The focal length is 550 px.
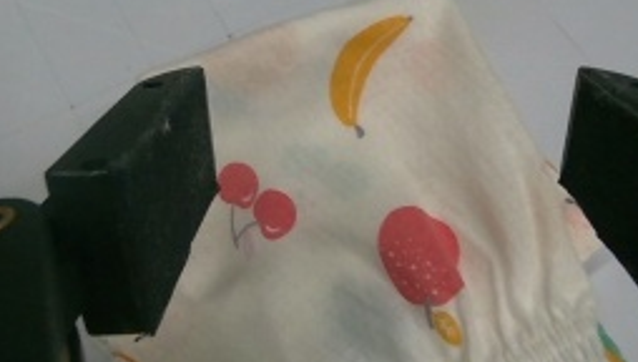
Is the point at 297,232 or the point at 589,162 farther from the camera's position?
the point at 297,232

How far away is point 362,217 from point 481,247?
3.7 centimetres

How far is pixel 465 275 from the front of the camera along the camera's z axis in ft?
0.528

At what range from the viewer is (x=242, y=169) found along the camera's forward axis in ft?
0.551

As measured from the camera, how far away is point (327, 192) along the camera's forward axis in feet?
0.579

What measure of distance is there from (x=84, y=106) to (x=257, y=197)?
72 millimetres

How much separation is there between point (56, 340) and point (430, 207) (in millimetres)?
128

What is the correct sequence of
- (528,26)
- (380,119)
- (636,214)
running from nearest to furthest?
1. (636,214)
2. (380,119)
3. (528,26)

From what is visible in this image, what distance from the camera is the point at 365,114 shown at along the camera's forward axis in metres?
0.187

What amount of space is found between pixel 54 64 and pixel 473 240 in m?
0.155

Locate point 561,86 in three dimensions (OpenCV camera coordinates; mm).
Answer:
(97, -37, 208)

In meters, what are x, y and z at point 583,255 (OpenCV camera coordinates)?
(0.093, 0.026, 0.187)

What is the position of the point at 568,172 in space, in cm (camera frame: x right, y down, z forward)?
(4.7, -0.2, 10.0)

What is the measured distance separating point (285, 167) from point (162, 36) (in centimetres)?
7.2

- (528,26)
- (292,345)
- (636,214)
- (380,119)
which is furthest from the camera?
(528,26)

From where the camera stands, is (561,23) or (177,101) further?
(561,23)

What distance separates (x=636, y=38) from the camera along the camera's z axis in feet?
0.718

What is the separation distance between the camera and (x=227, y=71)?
0.171 metres

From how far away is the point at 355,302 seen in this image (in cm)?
16.0

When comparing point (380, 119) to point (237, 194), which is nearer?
point (237, 194)

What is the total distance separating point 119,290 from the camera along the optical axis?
0.257ft

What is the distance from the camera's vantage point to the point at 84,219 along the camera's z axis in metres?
0.075

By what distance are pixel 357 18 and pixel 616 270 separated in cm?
12.7
